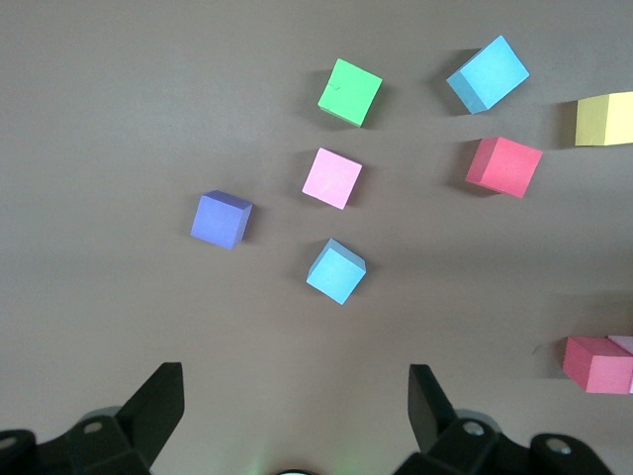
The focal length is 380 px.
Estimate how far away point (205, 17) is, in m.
0.514
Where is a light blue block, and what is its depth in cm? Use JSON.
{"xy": [337, 271], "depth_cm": 52.6}
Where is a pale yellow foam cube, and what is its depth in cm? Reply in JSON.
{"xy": [605, 116], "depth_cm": 46.2}
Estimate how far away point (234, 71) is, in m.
0.528
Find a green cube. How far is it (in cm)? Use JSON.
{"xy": [350, 91], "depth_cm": 47.0}
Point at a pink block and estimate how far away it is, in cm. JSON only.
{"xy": [504, 163], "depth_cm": 48.1}
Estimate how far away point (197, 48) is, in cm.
52.3
